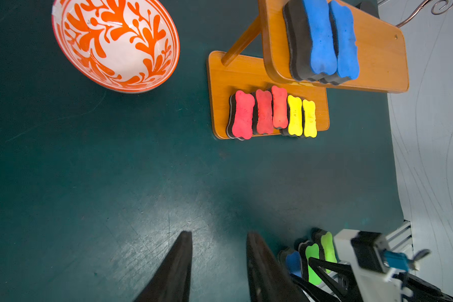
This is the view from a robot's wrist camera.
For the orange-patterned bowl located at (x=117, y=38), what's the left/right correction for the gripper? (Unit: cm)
12.6 cm left
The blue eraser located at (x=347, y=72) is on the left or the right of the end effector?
right
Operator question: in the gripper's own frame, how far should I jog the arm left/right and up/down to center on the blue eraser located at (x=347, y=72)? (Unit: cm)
12.3 cm right and 7.4 cm up
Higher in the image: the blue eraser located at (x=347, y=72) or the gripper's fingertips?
the blue eraser located at (x=347, y=72)
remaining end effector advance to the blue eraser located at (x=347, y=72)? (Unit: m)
0.111 m
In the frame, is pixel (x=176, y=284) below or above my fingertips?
below
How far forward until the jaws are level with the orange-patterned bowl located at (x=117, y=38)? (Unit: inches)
7.1 in
